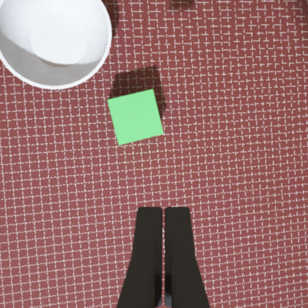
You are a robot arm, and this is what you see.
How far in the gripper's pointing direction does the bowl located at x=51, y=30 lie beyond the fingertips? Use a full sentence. To be level with the bowl located at x=51, y=30, the gripper must still advance 23.7 cm.
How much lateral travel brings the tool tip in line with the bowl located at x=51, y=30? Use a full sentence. To line the gripper up with the bowl located at x=51, y=30, it needs to move 11.3 cm to the left.
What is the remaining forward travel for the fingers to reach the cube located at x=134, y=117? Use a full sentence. The axial distance from the jaws to the cube located at x=134, y=117 is 18.6 cm.
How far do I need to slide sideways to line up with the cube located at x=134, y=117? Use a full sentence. Seen from the wrist camera, the cube located at x=134, y=117 is offset from the fingertips by 2.7 cm to the left.
